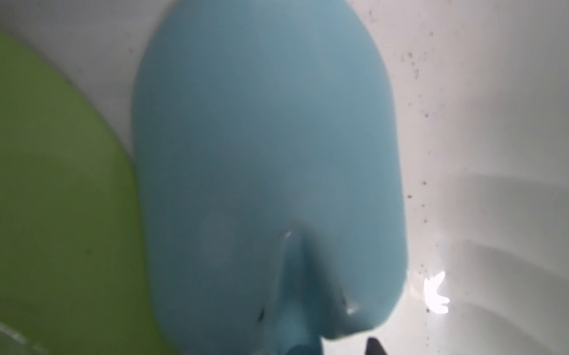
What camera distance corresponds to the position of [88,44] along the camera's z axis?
6.8 cm

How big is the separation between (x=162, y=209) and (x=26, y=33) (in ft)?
0.136

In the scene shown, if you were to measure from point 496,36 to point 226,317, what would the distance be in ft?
0.282

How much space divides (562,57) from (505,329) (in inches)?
2.95

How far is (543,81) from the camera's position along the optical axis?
0.061 meters

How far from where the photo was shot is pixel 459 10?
0.224 feet

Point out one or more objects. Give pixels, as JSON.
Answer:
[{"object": "light blue shovel", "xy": [267, 136]}]

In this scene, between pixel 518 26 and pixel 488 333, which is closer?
pixel 518 26

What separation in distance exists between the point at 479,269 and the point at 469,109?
4.7cm

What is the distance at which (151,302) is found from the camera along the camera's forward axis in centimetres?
7.5

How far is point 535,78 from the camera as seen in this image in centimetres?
6.2

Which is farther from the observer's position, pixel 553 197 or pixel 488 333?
pixel 488 333

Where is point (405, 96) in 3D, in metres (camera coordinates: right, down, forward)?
(0.033, -0.020, 0.081)

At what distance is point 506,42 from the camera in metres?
0.064

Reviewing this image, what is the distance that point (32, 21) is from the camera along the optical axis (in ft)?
0.215

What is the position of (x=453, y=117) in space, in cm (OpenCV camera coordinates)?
(4.7, -1.5, 8.0)

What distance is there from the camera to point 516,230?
77 mm
